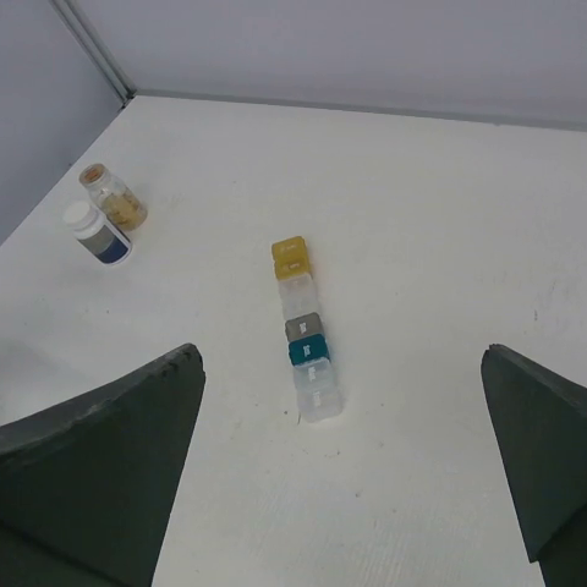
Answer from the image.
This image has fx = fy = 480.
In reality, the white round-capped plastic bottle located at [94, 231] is 1.8 inches wide.
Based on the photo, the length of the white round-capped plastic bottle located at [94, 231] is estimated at 3.7 inches.
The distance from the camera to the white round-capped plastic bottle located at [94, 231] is 24.7 inches.
